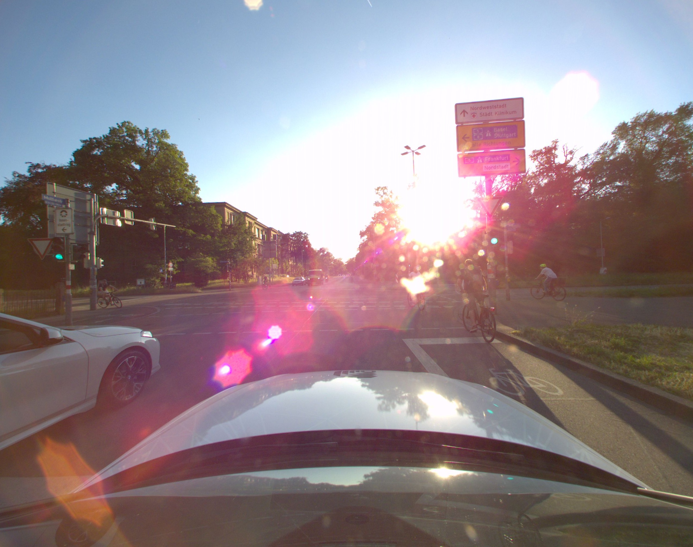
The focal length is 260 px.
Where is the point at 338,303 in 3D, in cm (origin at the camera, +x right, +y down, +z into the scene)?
(-67, 162, 1375)

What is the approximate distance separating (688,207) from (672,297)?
45.7 m

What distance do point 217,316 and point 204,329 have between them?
2.90 meters

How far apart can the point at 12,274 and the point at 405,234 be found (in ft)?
209

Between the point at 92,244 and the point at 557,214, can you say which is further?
the point at 557,214

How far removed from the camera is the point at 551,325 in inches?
229

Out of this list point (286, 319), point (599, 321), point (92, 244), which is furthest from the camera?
point (92, 244)

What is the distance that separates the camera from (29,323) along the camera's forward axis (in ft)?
7.70

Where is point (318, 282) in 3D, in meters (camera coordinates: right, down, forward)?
(-4.60, 1.41, 36.72)

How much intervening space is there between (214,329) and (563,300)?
1398 cm

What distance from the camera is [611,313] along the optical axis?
778 centimetres

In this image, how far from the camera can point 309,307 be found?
12.1m

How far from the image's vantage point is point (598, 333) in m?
5.16

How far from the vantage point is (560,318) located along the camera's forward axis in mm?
7304

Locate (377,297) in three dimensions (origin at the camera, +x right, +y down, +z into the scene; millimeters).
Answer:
(1582, 1549, 15784)

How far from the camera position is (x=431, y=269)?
4403cm

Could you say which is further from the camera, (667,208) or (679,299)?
(667,208)

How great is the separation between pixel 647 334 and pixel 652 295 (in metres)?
10.2

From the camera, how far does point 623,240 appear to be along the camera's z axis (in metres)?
33.8

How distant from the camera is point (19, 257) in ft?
123

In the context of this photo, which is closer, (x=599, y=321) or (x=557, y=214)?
(x=599, y=321)

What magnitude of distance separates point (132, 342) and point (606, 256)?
2029 inches

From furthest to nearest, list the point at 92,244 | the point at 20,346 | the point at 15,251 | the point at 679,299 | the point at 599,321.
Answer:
the point at 15,251, the point at 92,244, the point at 679,299, the point at 599,321, the point at 20,346
